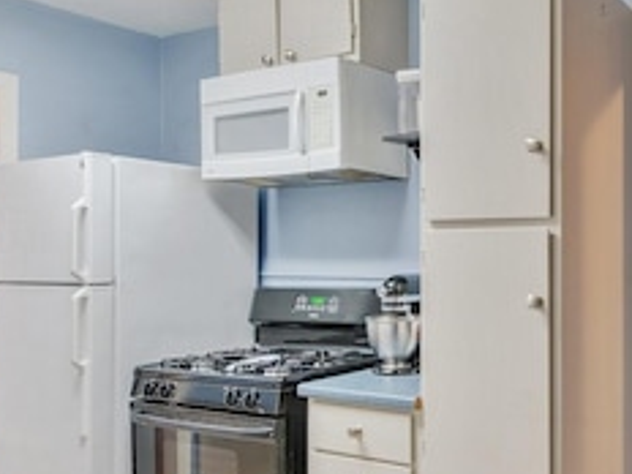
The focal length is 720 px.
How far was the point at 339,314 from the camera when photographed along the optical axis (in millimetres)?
3080

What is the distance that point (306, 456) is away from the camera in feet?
8.02

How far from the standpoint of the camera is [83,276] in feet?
9.71

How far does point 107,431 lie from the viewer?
2927 millimetres

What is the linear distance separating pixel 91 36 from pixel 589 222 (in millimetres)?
2691

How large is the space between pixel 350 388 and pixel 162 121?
219cm

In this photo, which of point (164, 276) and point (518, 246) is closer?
point (518, 246)

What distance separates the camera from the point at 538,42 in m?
1.77

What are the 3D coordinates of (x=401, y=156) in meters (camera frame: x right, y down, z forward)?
(0.37, -0.33, 2.93)

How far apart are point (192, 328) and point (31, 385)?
1.92ft

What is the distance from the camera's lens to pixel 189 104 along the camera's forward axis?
3.87 meters

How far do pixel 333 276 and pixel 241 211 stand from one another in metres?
0.52

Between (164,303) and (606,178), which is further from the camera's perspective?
(164,303)

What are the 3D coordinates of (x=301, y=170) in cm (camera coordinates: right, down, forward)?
(-2, -25, 281)

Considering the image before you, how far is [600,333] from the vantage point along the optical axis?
1.95 meters

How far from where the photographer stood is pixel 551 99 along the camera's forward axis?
1751mm

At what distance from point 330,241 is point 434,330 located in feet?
4.13

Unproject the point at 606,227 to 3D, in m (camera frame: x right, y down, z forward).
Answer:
(0.85, -0.03, 1.97)

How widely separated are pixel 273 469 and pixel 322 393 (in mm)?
336

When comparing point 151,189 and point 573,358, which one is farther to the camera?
point 151,189

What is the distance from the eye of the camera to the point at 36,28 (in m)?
3.57
